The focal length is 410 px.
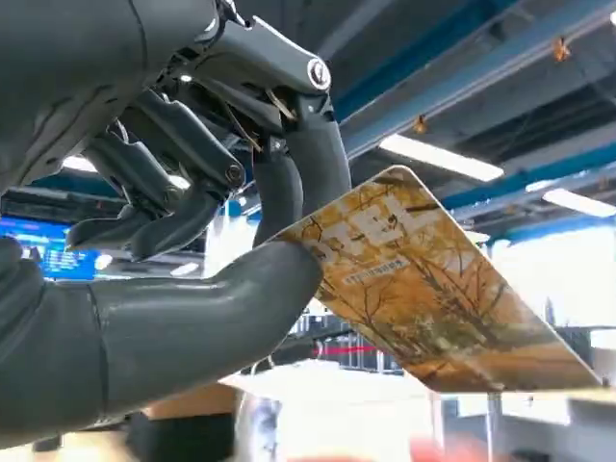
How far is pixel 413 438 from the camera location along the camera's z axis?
491mm

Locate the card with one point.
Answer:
(425, 290)

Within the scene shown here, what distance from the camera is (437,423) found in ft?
1.668

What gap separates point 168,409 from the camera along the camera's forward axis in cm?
101.8

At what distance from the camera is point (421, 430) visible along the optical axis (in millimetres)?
497
